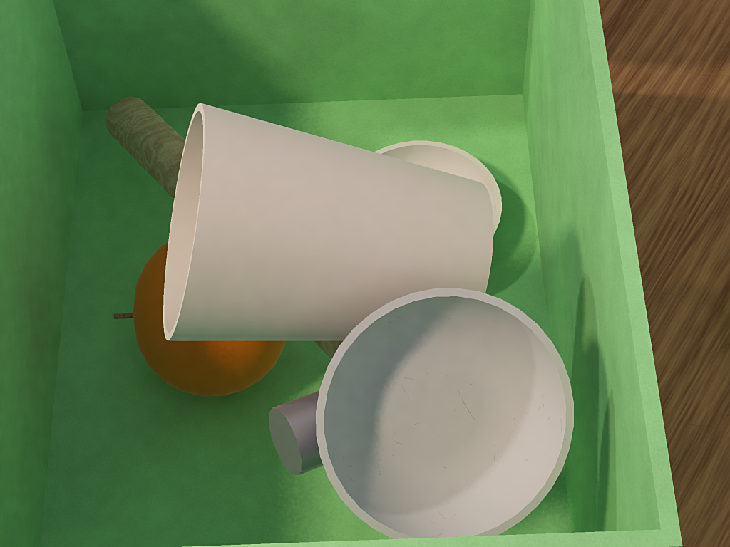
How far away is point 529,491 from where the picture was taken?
56.9 centimetres

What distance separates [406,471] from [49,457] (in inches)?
9.43

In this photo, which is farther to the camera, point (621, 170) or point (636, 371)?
point (621, 170)

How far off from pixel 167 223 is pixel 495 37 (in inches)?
7.97

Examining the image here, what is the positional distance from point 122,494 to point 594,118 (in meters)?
0.298

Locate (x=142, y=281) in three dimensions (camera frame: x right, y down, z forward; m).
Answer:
(-0.104, 0.004, 0.728)

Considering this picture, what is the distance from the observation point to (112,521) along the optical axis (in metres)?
0.731

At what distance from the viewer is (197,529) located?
0.728m

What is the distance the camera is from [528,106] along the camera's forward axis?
84.2 cm

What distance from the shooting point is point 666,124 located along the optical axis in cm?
86.2

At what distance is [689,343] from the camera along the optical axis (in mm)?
782

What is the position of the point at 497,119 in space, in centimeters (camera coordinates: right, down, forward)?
(7.4, -8.6, 86.4)

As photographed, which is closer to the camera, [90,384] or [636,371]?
[636,371]

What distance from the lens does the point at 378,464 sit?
1.896ft

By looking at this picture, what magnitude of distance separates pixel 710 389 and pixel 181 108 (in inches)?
13.02

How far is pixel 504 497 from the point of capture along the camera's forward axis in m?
0.574

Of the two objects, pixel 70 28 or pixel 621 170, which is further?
pixel 70 28

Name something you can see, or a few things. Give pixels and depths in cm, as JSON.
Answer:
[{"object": "cup", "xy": [309, 233], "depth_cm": 55.8}]
